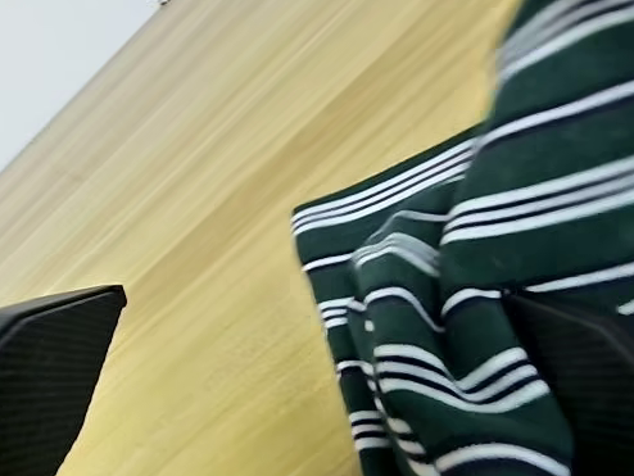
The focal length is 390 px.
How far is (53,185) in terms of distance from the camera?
0.39 m

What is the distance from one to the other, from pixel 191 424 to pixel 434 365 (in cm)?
9.7

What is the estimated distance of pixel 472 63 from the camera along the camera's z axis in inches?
6.43

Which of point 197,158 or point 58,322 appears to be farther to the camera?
point 197,158

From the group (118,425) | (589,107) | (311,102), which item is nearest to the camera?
(589,107)

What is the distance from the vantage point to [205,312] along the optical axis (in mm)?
163

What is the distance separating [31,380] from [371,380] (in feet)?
0.26

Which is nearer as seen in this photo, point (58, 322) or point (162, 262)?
point (58, 322)

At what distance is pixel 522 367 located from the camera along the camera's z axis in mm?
72

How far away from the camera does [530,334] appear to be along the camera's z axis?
73 millimetres

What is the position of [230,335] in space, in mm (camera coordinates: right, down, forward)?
(-34, 38, 148)

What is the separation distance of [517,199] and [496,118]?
2.8cm

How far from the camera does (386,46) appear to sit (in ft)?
0.67

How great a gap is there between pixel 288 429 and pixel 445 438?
0.198ft

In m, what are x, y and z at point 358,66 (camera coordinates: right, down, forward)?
(0.021, -0.089, 0.208)

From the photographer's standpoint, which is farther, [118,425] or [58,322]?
[118,425]

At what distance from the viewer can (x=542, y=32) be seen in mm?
122

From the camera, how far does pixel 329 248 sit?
145 millimetres

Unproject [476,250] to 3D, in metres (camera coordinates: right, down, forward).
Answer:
(0.042, 0.004, 0.104)

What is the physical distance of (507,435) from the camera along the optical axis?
0.215ft

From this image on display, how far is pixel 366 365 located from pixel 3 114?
661 millimetres

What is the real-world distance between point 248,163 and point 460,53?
112 millimetres

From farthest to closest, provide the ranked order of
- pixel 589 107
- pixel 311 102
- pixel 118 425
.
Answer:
pixel 311 102 > pixel 118 425 > pixel 589 107
